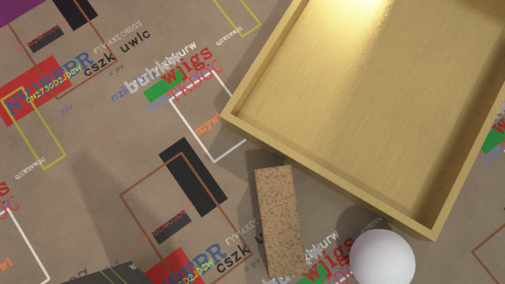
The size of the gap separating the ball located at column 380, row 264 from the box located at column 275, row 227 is 3.0 centimetres.
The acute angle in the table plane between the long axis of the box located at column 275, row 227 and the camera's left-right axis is 82 degrees.
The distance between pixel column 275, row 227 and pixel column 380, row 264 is 7.0 centimetres.
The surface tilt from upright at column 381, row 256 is 69 degrees.
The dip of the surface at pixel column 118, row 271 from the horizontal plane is 90 degrees.
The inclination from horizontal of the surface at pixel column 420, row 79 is 0 degrees.
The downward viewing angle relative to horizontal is 78 degrees.
